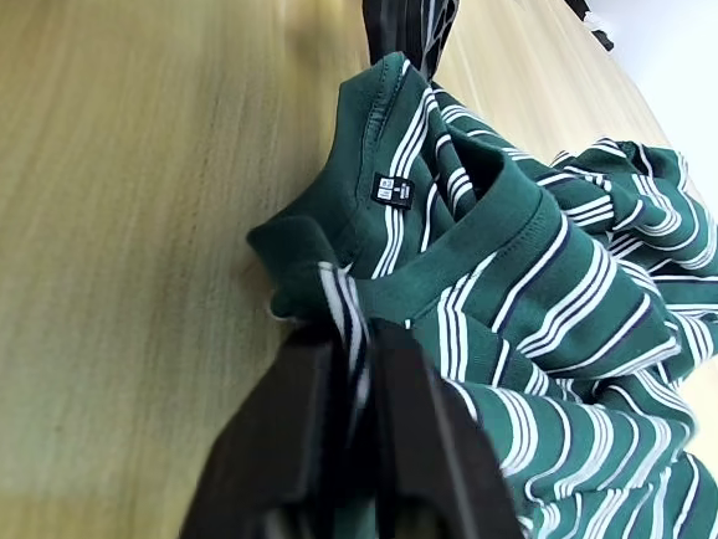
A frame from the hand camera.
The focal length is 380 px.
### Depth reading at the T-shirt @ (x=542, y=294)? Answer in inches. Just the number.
5.3

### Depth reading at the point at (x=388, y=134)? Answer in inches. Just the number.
6.0

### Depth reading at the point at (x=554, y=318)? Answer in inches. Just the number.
5.3

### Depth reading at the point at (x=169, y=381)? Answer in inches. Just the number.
3.8

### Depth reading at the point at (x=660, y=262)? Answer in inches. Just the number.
7.8

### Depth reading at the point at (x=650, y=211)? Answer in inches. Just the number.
7.1

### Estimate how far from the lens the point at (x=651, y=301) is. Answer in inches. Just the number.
5.6

